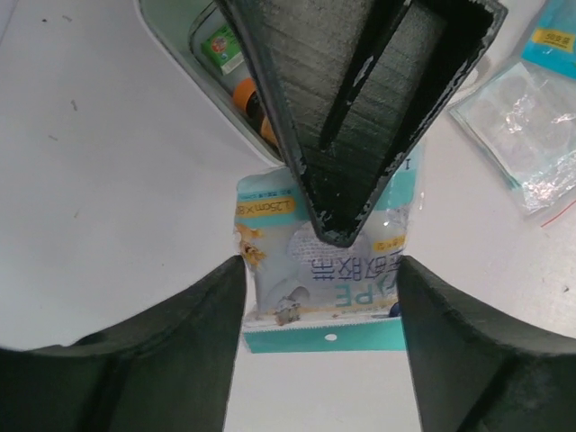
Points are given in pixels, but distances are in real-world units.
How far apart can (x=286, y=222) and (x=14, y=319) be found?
444 mm

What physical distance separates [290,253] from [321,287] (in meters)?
0.017

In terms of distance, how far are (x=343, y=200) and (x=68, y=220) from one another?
0.400 m

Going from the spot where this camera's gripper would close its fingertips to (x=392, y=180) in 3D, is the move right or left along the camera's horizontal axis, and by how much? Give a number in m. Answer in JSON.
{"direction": "right", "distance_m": 0.021}

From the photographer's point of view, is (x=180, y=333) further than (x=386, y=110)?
No

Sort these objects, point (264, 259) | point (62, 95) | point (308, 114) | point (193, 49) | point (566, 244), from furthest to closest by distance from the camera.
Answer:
point (62, 95)
point (193, 49)
point (566, 244)
point (264, 259)
point (308, 114)

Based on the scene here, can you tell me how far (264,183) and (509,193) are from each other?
0.264 m

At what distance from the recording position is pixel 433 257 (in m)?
0.326

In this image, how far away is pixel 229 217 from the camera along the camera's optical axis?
38.1 cm

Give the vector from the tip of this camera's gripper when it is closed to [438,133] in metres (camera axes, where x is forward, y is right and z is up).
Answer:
(0.180, 0.119, 0.091)

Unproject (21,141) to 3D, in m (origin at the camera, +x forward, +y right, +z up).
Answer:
(0.454, -0.291, 0.081)

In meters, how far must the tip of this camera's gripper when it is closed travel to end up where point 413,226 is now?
0.208

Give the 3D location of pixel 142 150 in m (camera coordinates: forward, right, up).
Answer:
(0.412, -0.147, 0.066)

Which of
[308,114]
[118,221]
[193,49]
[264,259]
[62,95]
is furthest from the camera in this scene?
[62,95]

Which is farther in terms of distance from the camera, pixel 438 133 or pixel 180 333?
pixel 438 133

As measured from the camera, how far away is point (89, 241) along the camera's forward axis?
0.425 meters

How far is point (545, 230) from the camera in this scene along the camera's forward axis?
301mm

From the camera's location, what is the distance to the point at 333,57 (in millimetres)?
101

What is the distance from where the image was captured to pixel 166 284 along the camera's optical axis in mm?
397

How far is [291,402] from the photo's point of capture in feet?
1.169

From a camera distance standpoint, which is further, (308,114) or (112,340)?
(308,114)

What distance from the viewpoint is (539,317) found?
30.0 cm

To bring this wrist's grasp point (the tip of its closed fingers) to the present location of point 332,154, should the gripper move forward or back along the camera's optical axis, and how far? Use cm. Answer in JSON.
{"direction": "back", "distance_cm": 3.6}

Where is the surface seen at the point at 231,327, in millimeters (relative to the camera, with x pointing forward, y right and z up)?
(128, -18, -36)

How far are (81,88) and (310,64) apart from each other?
414 millimetres

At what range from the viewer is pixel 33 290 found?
1.449 ft

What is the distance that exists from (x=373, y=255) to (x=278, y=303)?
0.039 meters
